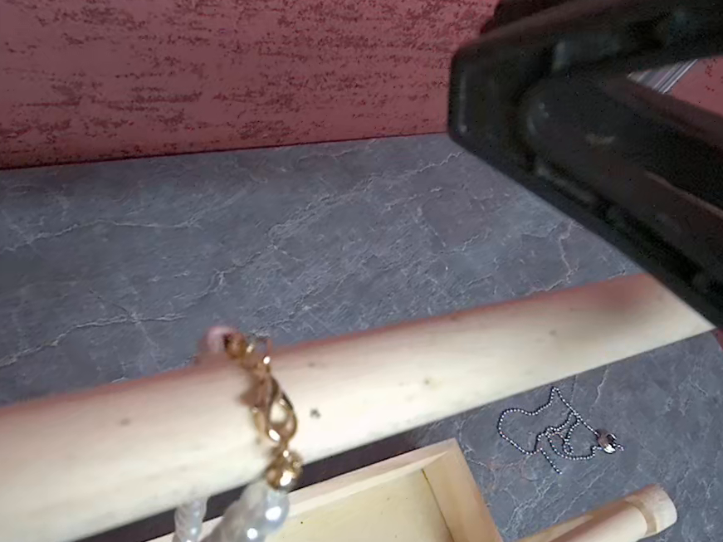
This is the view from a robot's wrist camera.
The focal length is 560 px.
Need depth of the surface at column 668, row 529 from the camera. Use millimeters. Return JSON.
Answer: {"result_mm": 450}
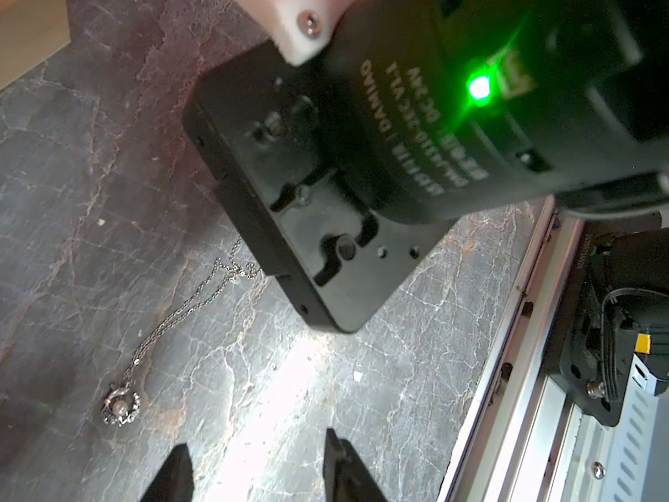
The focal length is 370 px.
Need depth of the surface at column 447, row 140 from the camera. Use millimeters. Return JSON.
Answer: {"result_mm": 73}
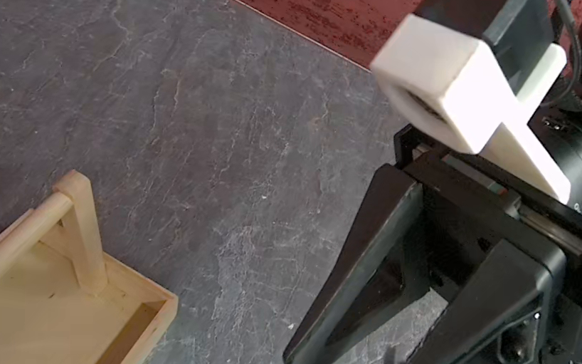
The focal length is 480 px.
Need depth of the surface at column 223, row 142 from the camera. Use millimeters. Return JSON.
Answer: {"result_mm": 602}
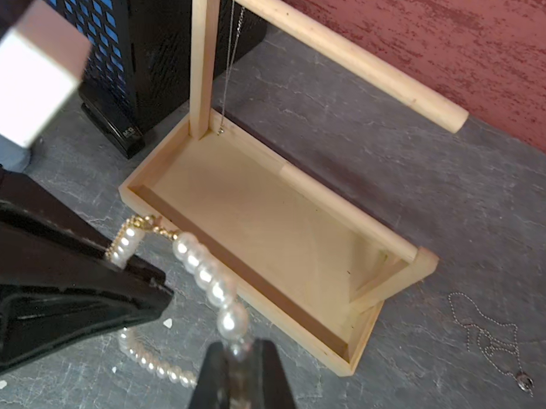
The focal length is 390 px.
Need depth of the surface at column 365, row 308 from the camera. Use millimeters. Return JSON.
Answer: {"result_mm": 458}
